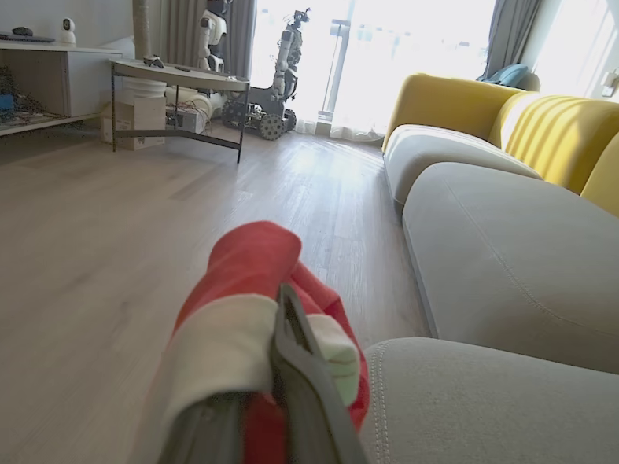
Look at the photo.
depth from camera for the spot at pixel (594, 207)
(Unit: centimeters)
approx. 124.7 centimeters

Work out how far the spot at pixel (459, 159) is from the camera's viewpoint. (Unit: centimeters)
approx. 173.1 centimeters

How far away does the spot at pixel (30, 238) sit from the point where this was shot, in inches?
approx. 45.7 inches

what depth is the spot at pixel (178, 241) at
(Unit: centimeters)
approx. 132.5 centimeters

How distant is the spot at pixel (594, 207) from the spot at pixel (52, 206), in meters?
approx. 1.822 meters

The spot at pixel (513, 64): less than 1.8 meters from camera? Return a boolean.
false

